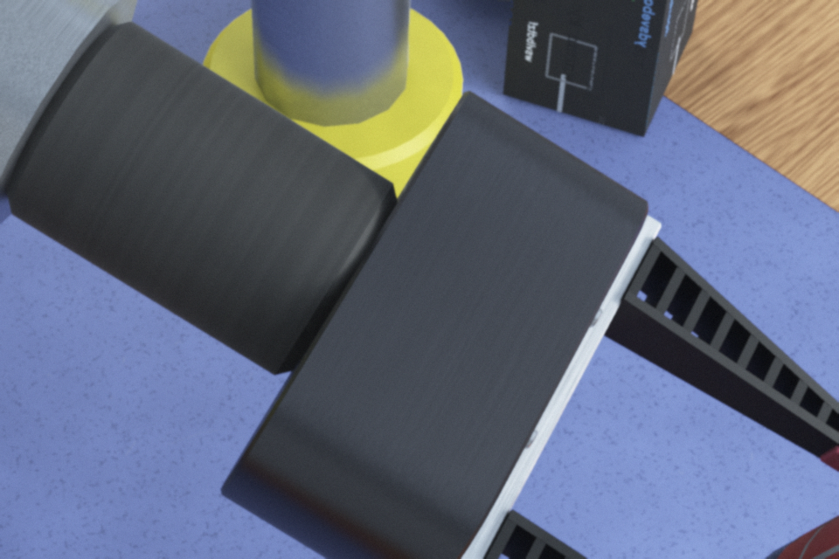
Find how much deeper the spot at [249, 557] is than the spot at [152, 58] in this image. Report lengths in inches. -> 11.3 inches
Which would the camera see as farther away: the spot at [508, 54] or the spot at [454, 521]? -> The spot at [508, 54]
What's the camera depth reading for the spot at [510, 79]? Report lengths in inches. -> 34.7 inches
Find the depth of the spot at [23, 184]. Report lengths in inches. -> 17.5 inches
